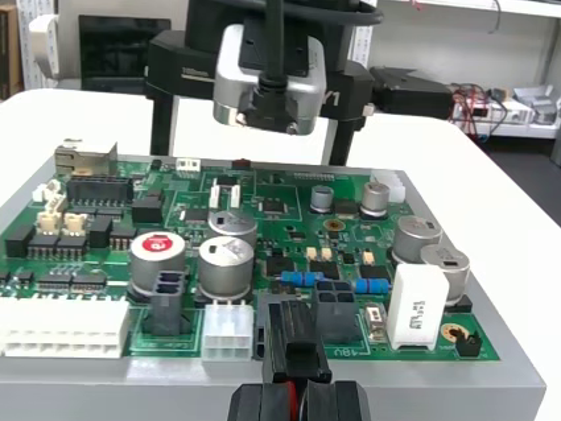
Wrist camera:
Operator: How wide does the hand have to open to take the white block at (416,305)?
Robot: 1.5 centimeters.
